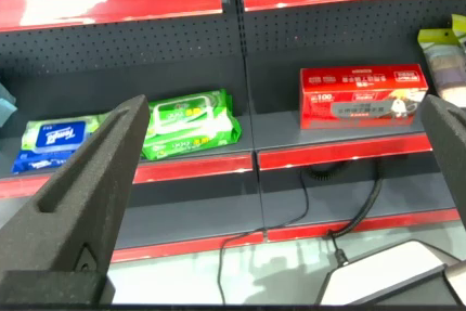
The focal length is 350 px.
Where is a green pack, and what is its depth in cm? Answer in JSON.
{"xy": [190, 121], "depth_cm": 60.7}
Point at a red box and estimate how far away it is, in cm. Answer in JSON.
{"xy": [363, 93], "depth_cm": 59.3}
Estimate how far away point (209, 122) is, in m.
0.61
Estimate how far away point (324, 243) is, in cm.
92.6
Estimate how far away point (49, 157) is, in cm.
61.0
